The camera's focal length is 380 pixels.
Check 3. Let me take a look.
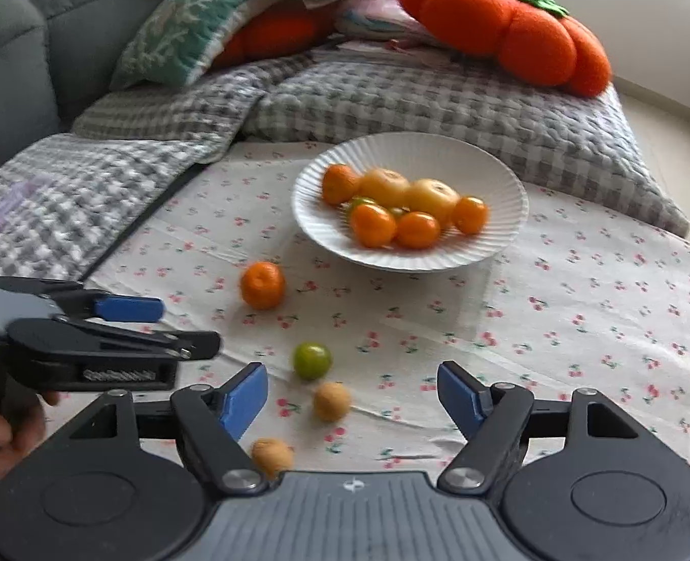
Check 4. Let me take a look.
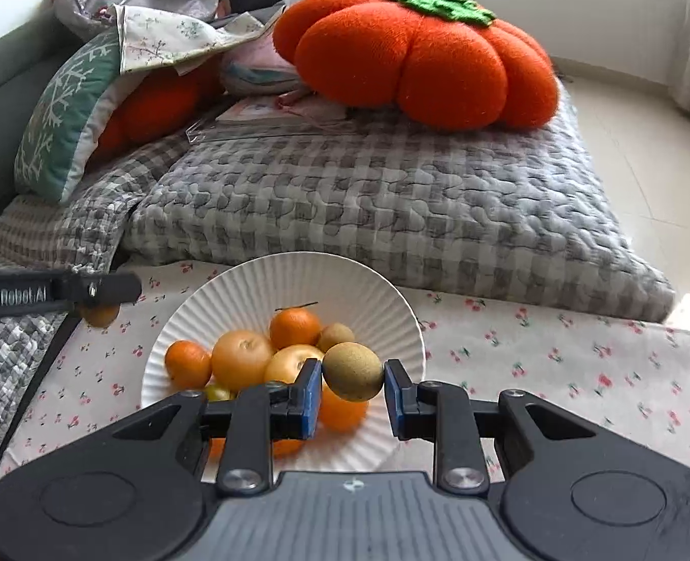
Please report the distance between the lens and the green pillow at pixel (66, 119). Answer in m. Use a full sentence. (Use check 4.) The camera is separated from the green pillow at pixel (66, 119) by 0.391 m.
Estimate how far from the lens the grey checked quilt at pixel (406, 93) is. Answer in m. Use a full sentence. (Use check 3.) Measured from the camera, the grey checked quilt at pixel (406, 93) is 0.431 m away.
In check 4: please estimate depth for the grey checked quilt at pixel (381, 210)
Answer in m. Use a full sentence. From the look of it, the grey checked quilt at pixel (381, 210) is 0.323 m from the camera.
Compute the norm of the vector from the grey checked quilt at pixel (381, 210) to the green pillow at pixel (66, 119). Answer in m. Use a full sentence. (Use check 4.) As the crow flies, the grey checked quilt at pixel (381, 210) to the green pillow at pixel (66, 119) is 0.465 m.
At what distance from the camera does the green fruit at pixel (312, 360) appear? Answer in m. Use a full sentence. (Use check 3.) From the lens, the green fruit at pixel (312, 360) is about 0.251 m away.
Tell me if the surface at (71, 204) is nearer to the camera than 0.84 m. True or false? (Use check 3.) True
